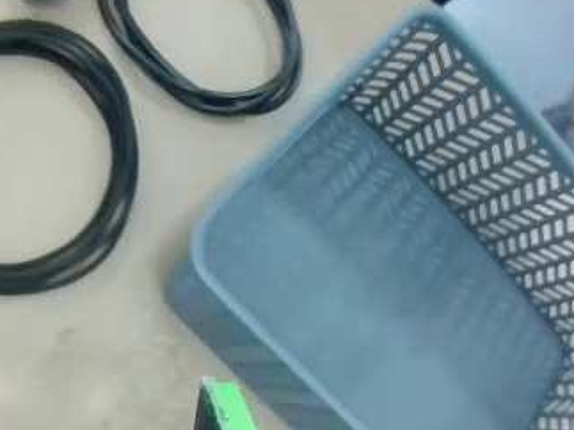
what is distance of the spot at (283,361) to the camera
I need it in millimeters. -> Estimated at 287 mm.
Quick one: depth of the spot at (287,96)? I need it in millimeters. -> Looks like 447 mm.
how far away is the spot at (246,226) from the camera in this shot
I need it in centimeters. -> Approximately 42.1 cm.
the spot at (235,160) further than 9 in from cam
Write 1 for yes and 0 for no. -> 1
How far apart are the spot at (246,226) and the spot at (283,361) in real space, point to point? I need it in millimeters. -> Roughly 148 mm.
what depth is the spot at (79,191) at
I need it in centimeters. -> About 38.1 cm.
